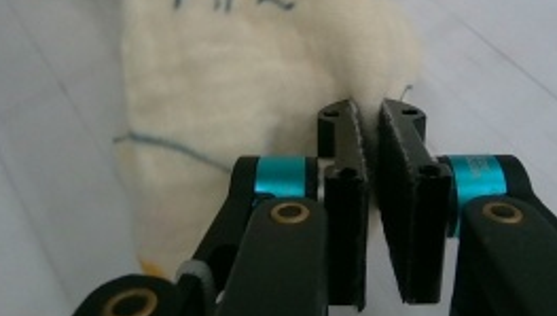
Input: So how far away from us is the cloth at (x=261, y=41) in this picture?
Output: Relative to the camera, the cloth at (x=261, y=41) sits at a depth of 12.0 cm.
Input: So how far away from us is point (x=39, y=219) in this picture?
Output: Relative to the camera, point (x=39, y=219) sits at a depth of 13.1 cm.
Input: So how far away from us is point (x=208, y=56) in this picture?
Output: Relative to the camera, point (x=208, y=56) sits at a depth of 12.0 cm.
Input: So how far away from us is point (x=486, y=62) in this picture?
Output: Relative to the camera, point (x=486, y=62) sits at a depth of 14.2 cm.
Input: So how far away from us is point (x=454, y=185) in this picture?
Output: Relative to the camera, point (x=454, y=185) sits at a depth of 7.7 cm.
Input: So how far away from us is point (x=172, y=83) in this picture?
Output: Relative to the camera, point (x=172, y=83) sits at a depth of 12.1 cm.
